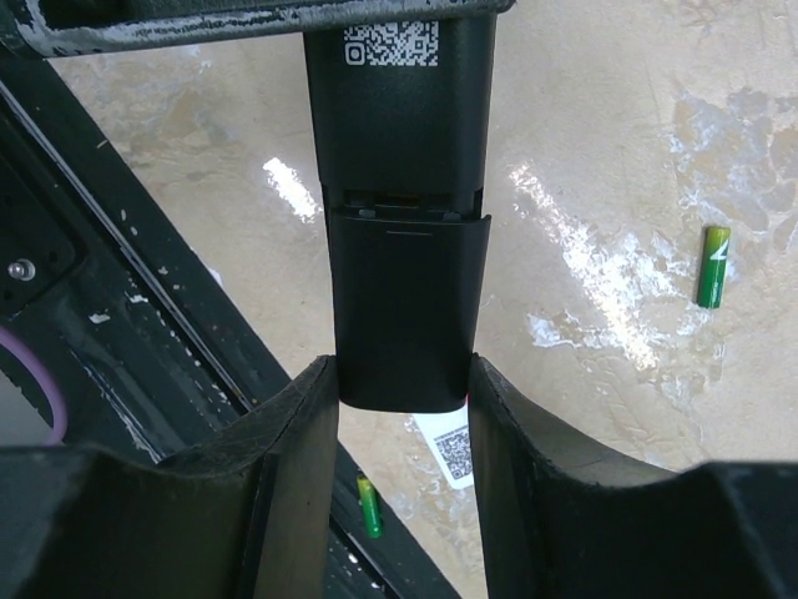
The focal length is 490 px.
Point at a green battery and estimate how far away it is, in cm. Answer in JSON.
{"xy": [716, 246], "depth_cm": 25.4}
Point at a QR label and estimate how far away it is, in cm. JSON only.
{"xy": [392, 44], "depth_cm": 9.5}
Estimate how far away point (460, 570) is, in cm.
31.4
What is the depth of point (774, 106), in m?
0.247
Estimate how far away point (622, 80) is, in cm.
25.1
